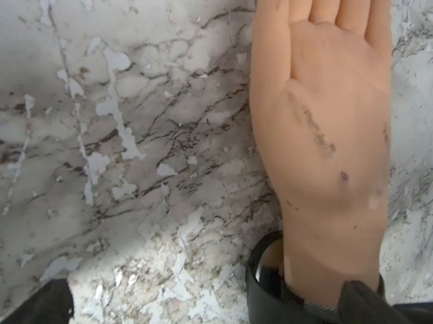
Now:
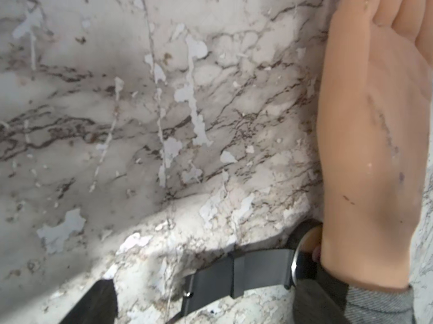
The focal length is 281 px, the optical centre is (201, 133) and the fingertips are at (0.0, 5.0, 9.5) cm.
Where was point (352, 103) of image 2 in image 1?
[273, 102]
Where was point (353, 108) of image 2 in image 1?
[275, 107]
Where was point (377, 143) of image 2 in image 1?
[306, 141]
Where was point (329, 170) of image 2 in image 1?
[270, 175]
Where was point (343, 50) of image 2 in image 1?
[260, 50]
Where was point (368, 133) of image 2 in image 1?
[293, 132]
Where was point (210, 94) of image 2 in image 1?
[137, 105]
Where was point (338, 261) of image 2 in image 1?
[299, 274]
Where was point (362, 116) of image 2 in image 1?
[284, 114]
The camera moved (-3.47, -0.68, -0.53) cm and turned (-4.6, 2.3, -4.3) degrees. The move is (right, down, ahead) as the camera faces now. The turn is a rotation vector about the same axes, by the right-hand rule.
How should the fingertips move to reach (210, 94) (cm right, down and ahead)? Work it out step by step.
Same point in image 1: (137, 105)
Lens distortion: small
Corrected for the turn = (137, 105) rotated by (4.6, -2.3, 4.3) degrees = (127, 76)
Parallax in x = 127 − 210 = -83 px
Pixels from centre = 127 − 201 = -74 px
Depth = (focal length × move right − pixels from centre × move ahead) ÷ parallax = (281 × (-3.47) − (-74) × (-0.53)) ÷ (-83) = (-975.07 − 39.22) ÷ (-83) = -1014.29 ÷ (-83) = 12.2 cm
Right of the camera = (x − centre x) × depth ÷ focal length = (210 − 201) × 12.2 ÷ 281 = 0.4 cm
Down from the camera = (y − centre y) × depth ÷ focal length = (94 − 133) × 12.2 ÷ 281 = -1.7 cm
From the fingertips = (right, down, depth) − fingertips = (0.4, -1.7, 12.2) − (0.0, 5.0, 9.5) = (0.4, -6.7, 2.7) cm
Would closing now pinch that exact spot? no
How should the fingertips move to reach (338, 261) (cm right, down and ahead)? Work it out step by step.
Same point in image 1: (299, 274)
Lens distortion: small
Corrected for the turn = (299, 274) rotated by (4.6, -2.3, 4.3) degrees = (274, 251)
Parallax in x = 274 − 338 = -64 px
Pixels from centre = 274 − 201 = 73 px
Depth = (focal length × move right − pixels from centre × move ahead) ÷ parallax = (281 × (-3.47) − 73 × (-0.53)) ÷ (-64) = (-975.07 − (-38.69)) ÷ (-64) = -936.38 ÷ (-64) = 14.6 cm
Right of the camera ≈ 7.1 cm
Down from the camera ≈ 6.2 cm
From the fingertips = (right, down, depth) − fingertips = (7.1, 6.2, 14.6) − (0.0, 5.0, 9.5) = (7.1, 1.2, 5.1) cm
Would closing now pinch that exact spot? no
